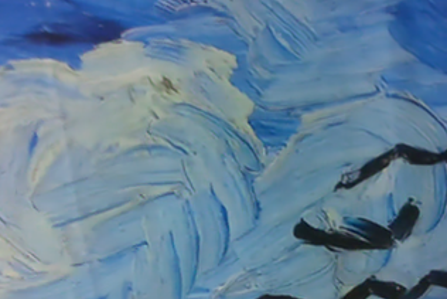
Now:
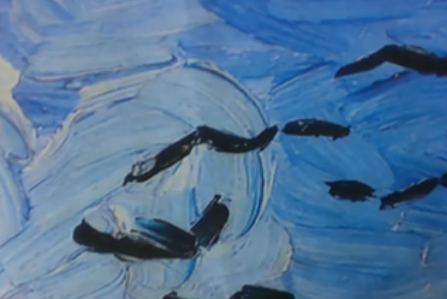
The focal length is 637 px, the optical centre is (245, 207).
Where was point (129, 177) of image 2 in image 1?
[339, 185]
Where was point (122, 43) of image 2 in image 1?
[336, 78]
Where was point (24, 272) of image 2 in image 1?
[254, 260]
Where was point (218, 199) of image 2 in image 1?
[411, 201]
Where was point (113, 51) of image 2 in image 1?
[329, 85]
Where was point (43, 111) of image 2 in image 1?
[271, 133]
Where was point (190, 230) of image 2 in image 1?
[387, 226]
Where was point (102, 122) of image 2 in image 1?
[318, 141]
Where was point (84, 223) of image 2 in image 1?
[302, 221]
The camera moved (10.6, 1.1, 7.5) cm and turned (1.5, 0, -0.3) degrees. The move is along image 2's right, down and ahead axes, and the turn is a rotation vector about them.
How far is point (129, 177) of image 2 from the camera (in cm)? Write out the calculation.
Match in image 1: (339, 185)
Lens distortion: small
Without the rotation = (339, 185) rotated by (-1.5, 0, 0.3) degrees = (339, 202)
Disparity in x = 339 - 129 = 210 px
Pixels from centre = 339 - 245 = 94 px
Depth = (focal length × move right - pixels from centre × move ahead) / disparity = (637 × 10.6 - 94 × 7.5) / 210 = (6752.2 - 705) / 210 = 6047.2 / 210 = 28.8 cm
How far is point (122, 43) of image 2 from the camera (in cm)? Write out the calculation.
Match in image 1: (336, 78)
Lens distortion: small
Without the rotation = (336, 78) rotated by (-1.5, 0, 0.3) degrees = (336, 96)
Disparity in x = 336 - 122 = 214 px
Pixels from centre = 336 - 245 = 91 px
Depth = (focal length × move right - pixels from centre × move ahead) / disparity = (637 × 10.6 - 91 × 7.5) / 214 = (6752.2 - 682.5) / 214 = 6069.7 / 214 = 28.4 cm
